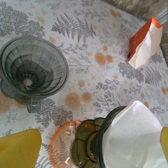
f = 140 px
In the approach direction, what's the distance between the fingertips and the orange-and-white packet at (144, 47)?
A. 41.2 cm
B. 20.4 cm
A
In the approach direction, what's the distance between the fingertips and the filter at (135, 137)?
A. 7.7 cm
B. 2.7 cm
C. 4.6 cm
A
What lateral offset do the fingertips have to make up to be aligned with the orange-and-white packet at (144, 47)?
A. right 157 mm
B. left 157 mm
A
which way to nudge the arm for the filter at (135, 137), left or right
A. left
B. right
B
